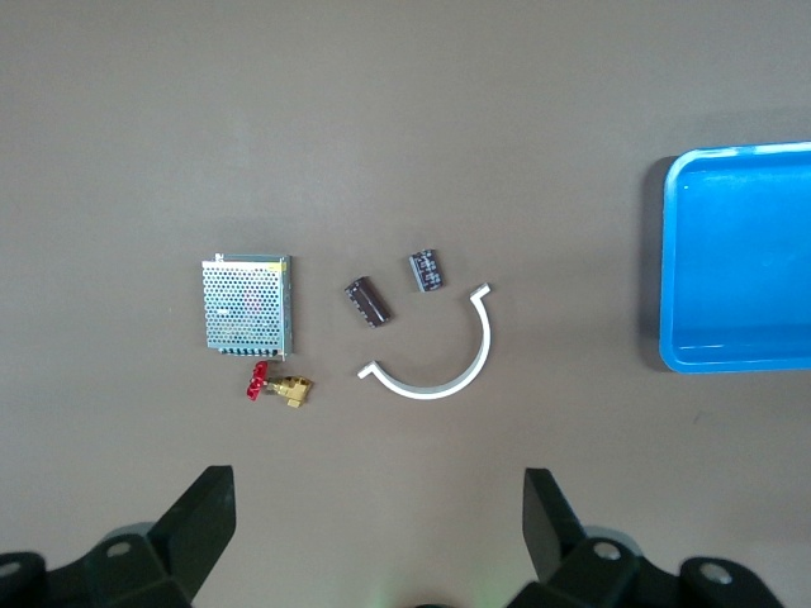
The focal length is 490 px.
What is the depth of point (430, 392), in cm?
63.3
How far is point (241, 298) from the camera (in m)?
0.605
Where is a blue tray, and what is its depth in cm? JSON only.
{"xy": [736, 243], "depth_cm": 59.3}
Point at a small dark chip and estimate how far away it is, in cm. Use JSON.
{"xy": [364, 297], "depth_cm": 60.9}
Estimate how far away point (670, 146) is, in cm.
57.8
